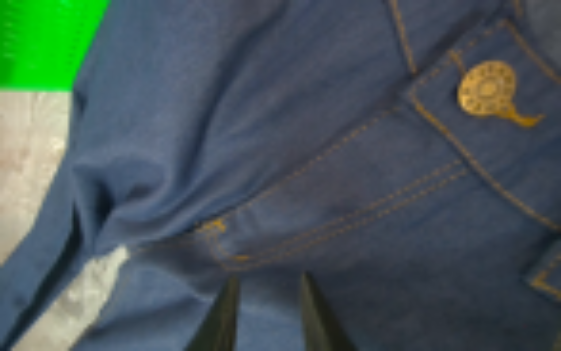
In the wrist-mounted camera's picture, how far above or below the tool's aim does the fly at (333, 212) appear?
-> 1.3 centimetres up
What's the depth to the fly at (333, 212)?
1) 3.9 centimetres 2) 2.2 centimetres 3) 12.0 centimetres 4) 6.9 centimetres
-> 3
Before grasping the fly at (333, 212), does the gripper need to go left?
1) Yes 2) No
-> 2
